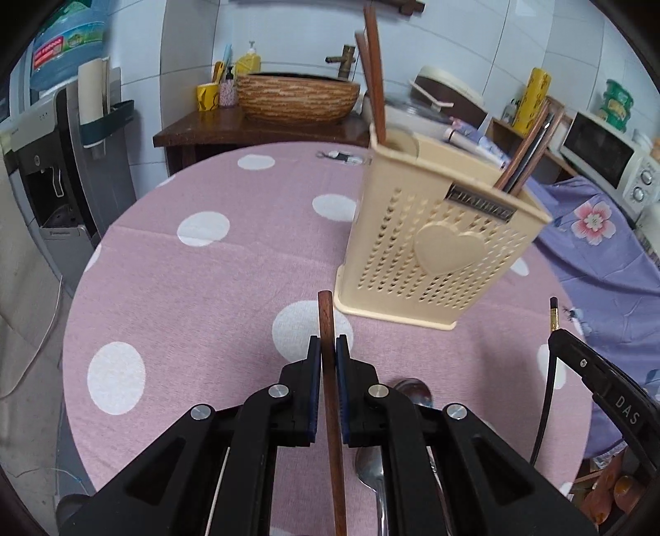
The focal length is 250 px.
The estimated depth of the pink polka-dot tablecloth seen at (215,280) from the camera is 23.6 centimetres.
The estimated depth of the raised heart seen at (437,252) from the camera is 16.8 centimetres.
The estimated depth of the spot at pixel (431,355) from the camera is 22.0 centimetres.
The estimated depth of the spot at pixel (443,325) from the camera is 24.1 centimetres.
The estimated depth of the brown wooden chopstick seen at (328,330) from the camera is 12.8 centimetres.
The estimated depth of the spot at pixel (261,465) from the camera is 4.8 centimetres.
